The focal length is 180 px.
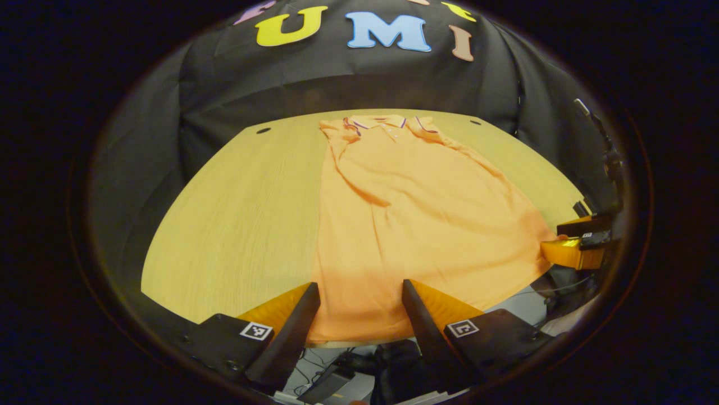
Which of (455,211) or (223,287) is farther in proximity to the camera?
(455,211)

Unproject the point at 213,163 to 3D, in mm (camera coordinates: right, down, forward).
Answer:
(-439, -146, 389)

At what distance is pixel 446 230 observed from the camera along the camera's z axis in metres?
0.200

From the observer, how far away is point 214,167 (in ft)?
1.208

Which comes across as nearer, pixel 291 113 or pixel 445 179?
pixel 445 179

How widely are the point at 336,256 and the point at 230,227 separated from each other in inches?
6.78

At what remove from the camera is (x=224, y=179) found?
31.8 centimetres

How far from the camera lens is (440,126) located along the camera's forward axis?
514 millimetres

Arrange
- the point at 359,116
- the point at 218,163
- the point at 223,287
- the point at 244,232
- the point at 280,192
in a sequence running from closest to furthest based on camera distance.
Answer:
the point at 223,287 → the point at 244,232 → the point at 280,192 → the point at 218,163 → the point at 359,116

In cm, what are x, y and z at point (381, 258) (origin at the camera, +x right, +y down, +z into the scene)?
(2.2, 6.1, 17.9)

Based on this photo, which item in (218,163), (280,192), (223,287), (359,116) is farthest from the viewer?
(359,116)

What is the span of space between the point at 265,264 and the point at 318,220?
0.300 feet

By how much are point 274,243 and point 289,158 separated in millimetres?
237

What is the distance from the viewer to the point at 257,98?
0.562m

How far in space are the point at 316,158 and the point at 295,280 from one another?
0.274m

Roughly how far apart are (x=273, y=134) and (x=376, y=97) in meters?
0.470

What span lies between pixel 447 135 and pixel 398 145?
0.668 ft

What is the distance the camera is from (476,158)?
33.0 centimetres

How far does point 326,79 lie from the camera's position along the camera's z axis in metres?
0.559

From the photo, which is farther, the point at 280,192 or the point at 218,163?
the point at 218,163

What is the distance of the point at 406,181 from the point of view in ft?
0.885

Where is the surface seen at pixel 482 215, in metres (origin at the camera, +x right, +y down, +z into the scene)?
(0.170, 0.014, 0.210)

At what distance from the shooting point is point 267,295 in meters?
0.149
